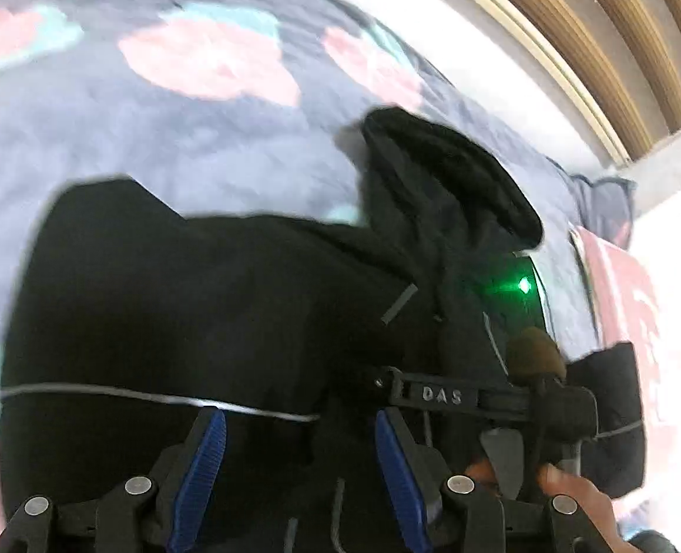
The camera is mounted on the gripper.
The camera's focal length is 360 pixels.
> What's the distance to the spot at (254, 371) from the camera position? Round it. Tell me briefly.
9 inches, roughly.
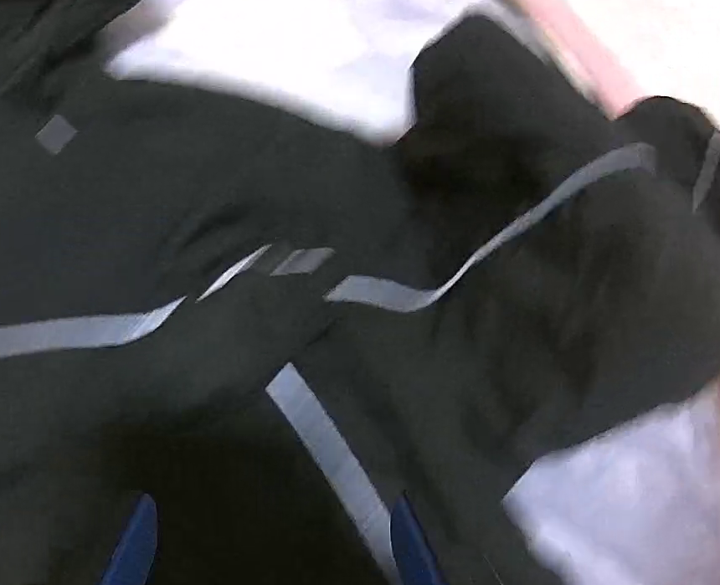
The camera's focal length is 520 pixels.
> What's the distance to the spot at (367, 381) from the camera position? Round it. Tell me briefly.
9 inches, roughly.
